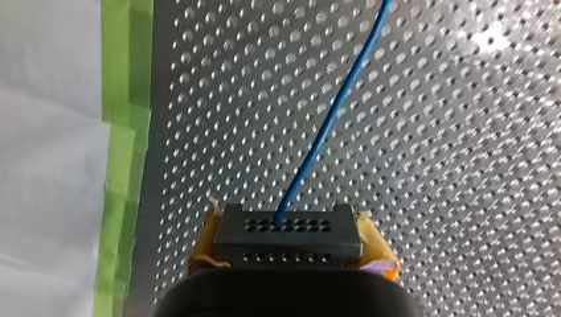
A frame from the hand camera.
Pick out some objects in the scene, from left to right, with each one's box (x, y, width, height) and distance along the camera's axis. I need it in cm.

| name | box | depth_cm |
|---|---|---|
| white paper sheet | [0, 0, 108, 317] | 44.1 |
| green tape | [94, 0, 59, 317] | 37.9 |

